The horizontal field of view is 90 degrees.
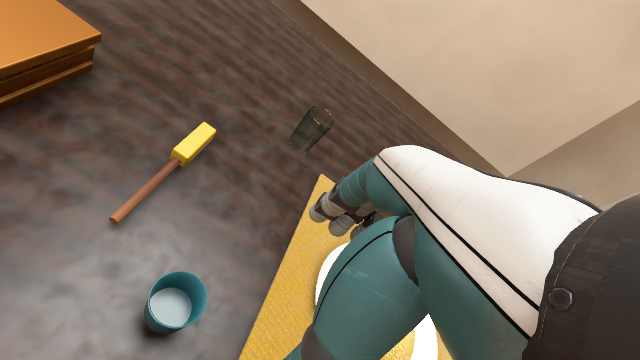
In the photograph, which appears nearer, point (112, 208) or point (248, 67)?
point (112, 208)

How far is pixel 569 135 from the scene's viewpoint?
128.1 cm

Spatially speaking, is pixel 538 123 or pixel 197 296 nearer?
pixel 197 296

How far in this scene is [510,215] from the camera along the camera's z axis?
6.3cm

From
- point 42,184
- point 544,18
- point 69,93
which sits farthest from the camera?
point 544,18

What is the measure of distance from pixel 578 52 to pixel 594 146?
0.825 m

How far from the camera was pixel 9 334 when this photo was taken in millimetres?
339

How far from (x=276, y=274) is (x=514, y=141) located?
1255 millimetres

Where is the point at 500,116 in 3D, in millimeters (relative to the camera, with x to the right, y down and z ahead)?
(741, -261, 1308)

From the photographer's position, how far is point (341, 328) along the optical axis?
0.300ft

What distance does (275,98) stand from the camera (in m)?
0.843

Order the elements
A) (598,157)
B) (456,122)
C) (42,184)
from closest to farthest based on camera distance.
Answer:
1. (42,184)
2. (456,122)
3. (598,157)

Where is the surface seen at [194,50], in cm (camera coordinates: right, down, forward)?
(-30.1, -31.1, 76.4)

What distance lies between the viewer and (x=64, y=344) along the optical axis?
35.8 centimetres

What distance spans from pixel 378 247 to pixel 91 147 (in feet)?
1.831

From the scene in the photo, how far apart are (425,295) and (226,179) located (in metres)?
0.572

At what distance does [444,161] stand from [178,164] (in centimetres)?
53.2

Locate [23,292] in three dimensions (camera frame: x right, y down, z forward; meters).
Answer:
(-0.338, 0.128, 0.363)

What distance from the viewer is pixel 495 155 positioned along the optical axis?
1.418 metres

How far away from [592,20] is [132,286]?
4.776 feet

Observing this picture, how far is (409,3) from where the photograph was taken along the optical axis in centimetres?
114.8

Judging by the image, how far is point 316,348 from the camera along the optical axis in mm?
99

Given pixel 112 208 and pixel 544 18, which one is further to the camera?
pixel 544 18
